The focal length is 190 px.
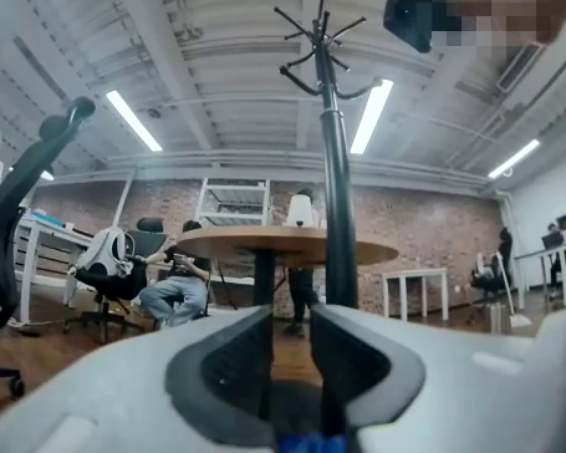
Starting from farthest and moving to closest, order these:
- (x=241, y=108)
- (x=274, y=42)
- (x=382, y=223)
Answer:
(x=382, y=223), (x=241, y=108), (x=274, y=42)

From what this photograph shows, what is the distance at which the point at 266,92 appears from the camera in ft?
6.77

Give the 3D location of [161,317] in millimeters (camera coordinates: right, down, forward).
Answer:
(-906, 693, 1190)

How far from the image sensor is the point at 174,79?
4.926 ft

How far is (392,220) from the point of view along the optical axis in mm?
2907

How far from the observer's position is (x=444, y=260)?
2.70m

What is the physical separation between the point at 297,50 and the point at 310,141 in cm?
138.1

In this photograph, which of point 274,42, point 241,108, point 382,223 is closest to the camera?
point 274,42

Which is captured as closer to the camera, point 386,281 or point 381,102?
point 381,102

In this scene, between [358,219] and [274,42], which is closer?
[274,42]

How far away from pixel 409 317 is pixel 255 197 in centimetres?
290.8

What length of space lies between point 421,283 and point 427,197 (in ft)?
5.46

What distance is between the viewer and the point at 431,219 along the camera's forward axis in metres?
2.93

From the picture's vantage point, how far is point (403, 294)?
222.9 centimetres

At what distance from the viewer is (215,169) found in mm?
3127

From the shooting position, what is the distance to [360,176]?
10.132ft

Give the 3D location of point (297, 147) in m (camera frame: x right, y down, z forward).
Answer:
(0.230, -1.209, 2.720)

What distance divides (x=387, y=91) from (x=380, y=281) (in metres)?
2.46

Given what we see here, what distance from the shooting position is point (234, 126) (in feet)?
8.60

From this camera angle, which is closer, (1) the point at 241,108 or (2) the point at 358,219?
(1) the point at 241,108

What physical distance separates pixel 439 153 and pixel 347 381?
4050 millimetres

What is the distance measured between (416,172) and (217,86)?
11.190ft

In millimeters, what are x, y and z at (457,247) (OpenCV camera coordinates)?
(3263, 422, 2778)
